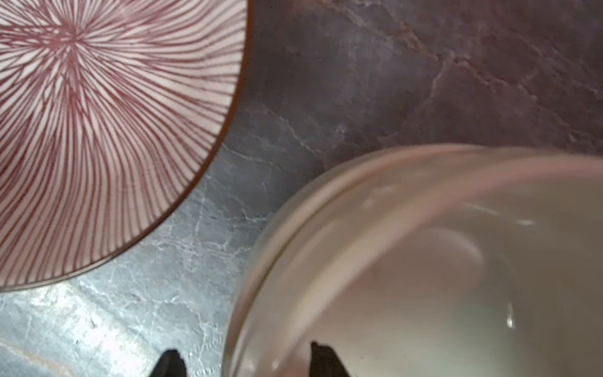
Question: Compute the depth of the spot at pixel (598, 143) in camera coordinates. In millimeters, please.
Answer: 187 millimeters.

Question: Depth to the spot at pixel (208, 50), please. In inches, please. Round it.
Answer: 4 inches.

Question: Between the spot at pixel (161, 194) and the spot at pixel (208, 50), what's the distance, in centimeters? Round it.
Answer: 3 centimeters.

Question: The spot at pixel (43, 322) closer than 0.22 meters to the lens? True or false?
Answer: True.

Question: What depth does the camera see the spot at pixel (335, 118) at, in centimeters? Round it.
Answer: 16 centimeters.

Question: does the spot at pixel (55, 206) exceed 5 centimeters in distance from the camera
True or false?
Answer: True.

